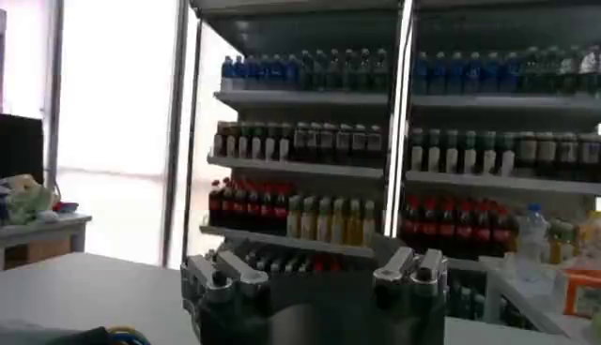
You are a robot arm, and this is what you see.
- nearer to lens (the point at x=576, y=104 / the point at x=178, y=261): point at x=576, y=104
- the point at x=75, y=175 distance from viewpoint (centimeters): 266
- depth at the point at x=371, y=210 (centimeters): 142
